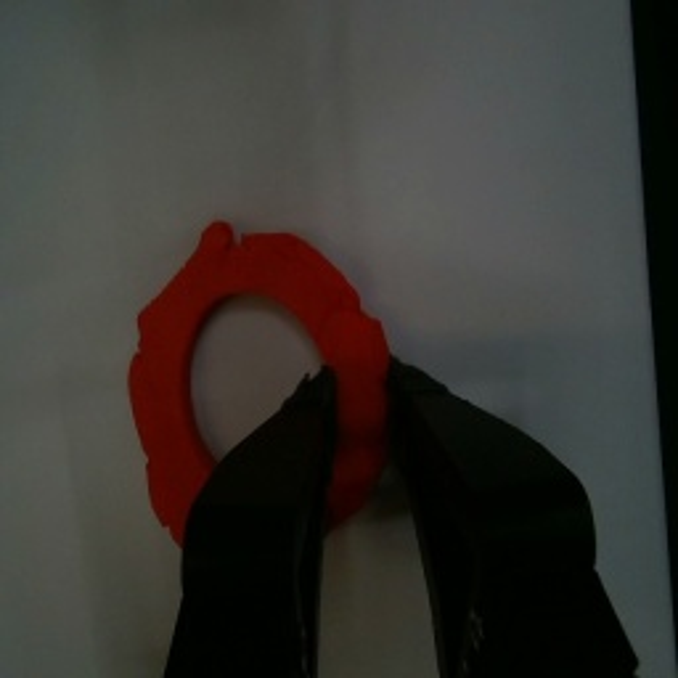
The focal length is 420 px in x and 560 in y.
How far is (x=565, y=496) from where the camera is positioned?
0.072 metres

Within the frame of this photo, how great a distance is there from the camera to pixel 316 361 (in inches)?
5.66

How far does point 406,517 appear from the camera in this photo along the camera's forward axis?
5.65 inches

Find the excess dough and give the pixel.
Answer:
(192, 401)
